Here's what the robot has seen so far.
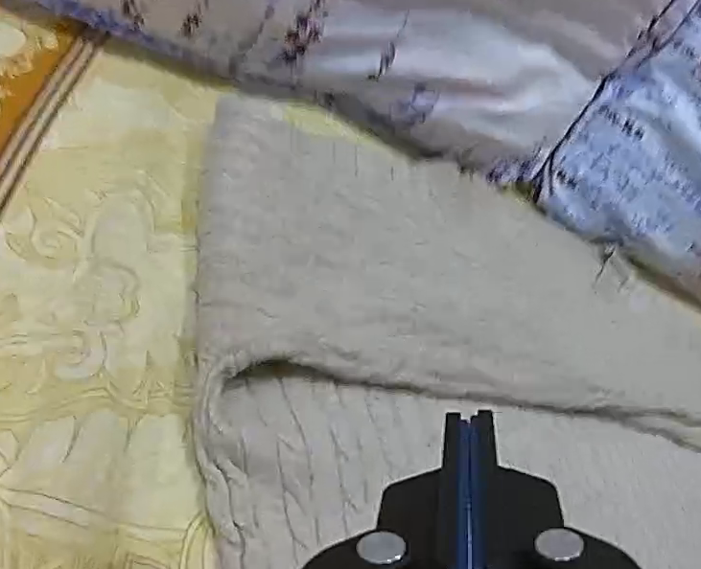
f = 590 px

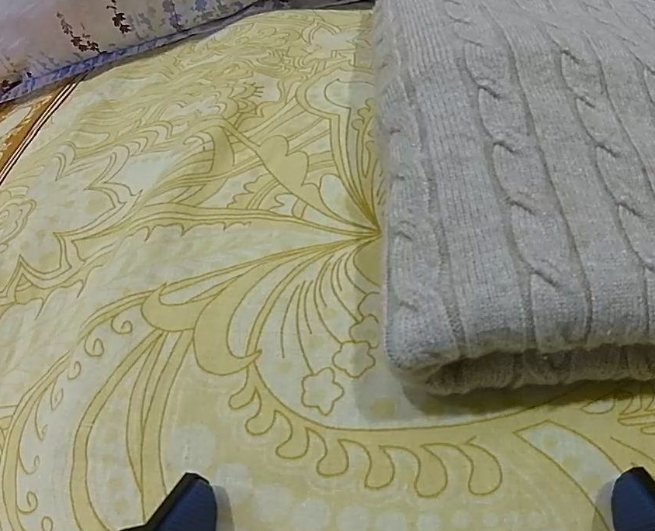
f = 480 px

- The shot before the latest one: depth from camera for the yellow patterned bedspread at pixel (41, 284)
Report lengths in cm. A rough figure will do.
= 21
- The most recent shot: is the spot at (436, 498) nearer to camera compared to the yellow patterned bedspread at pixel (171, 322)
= Yes
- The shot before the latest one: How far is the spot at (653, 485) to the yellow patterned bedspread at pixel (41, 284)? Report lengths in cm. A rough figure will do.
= 36
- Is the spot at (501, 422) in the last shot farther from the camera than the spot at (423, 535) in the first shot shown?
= Yes
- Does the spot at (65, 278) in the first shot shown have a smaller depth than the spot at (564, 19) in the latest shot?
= No
